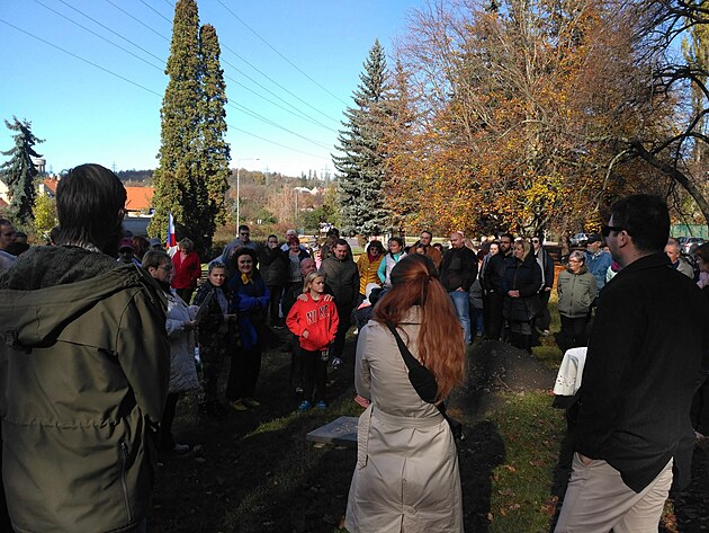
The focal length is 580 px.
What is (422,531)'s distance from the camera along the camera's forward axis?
296 cm

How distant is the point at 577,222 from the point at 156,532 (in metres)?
22.2

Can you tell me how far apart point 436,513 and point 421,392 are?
64cm

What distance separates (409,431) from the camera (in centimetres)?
295

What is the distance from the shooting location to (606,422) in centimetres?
248

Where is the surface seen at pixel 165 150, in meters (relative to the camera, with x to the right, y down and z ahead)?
(-13.42, -8.25, 40.97)

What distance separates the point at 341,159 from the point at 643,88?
27.2 metres

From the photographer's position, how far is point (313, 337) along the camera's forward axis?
672 centimetres

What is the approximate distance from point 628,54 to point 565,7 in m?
7.72

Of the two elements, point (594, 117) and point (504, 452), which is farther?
point (594, 117)

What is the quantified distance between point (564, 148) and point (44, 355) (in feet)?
66.3

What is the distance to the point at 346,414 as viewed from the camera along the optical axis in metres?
6.73

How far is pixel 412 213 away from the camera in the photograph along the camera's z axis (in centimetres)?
3052

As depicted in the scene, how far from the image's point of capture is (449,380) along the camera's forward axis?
9.73 feet

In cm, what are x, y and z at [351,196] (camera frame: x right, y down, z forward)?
(-20, -497, 4103)

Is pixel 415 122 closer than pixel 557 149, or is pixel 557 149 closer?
pixel 557 149

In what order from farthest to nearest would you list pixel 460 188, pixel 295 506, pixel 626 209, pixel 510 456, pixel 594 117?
1. pixel 460 188
2. pixel 594 117
3. pixel 510 456
4. pixel 295 506
5. pixel 626 209

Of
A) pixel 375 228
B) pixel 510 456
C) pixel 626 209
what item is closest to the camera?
pixel 626 209

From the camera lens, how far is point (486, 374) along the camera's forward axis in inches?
313

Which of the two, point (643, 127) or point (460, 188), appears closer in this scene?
point (643, 127)

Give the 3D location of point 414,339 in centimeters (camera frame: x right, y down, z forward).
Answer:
(31, 38, 296)

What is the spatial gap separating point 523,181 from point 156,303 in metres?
22.0

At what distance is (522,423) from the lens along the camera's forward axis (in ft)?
21.5
